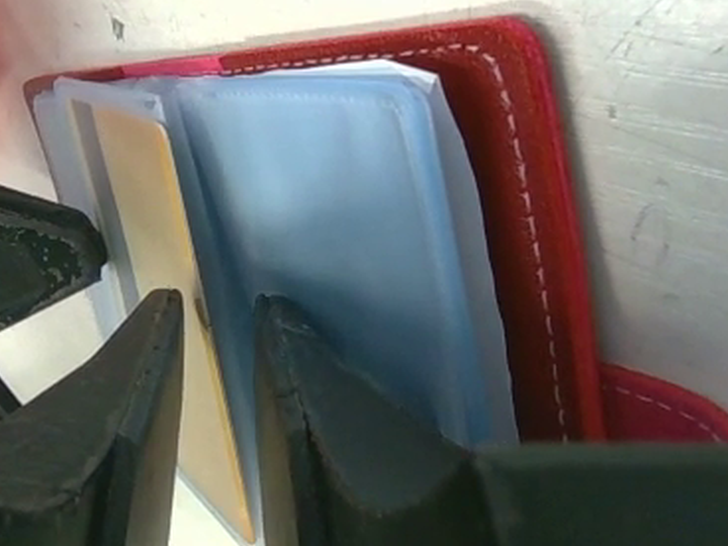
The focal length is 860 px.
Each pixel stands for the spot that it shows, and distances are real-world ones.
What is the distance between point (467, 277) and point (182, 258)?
0.069m

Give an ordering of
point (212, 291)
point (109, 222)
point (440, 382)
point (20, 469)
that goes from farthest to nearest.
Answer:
point (109, 222)
point (212, 291)
point (440, 382)
point (20, 469)

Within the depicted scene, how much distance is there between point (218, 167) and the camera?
140 mm

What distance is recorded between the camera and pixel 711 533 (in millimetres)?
35

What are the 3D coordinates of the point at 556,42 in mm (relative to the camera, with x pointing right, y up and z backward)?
(19, 24, -90)

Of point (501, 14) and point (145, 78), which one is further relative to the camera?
point (145, 78)

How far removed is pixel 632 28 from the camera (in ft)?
0.273

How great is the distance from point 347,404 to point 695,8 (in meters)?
0.051

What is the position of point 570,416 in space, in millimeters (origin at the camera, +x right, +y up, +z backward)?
(24, -17, -107)

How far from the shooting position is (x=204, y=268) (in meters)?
0.151

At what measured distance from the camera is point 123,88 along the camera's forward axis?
6.15 inches

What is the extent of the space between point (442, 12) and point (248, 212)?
0.051 m

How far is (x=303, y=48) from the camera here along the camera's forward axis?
0.388ft

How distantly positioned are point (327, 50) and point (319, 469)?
60 millimetres

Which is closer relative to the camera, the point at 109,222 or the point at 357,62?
the point at 357,62

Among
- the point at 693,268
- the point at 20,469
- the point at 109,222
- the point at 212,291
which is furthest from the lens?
the point at 109,222

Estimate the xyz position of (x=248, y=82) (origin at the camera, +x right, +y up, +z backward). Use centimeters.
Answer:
(-1.7, 2.8, -12.5)

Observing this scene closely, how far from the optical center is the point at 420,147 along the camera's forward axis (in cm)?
10.1

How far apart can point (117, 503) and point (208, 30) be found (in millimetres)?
88

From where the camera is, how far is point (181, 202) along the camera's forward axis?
148 mm

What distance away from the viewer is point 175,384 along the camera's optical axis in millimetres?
136

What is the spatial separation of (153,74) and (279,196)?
0.145ft

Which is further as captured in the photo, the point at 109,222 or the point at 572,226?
the point at 109,222
